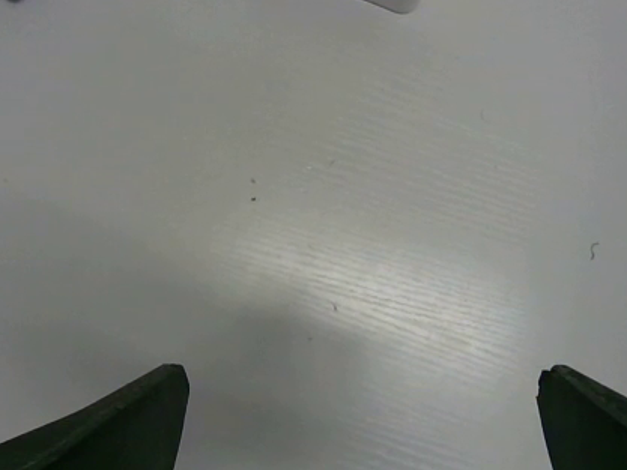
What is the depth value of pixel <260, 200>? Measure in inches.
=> around 12.2 in
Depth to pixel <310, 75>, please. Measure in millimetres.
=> around 318 mm
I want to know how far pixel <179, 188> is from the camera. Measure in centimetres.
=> around 30.8 cm
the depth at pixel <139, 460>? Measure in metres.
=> around 0.119 m
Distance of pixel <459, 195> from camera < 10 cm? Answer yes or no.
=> no
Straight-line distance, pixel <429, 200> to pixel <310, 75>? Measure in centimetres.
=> around 9.0 cm
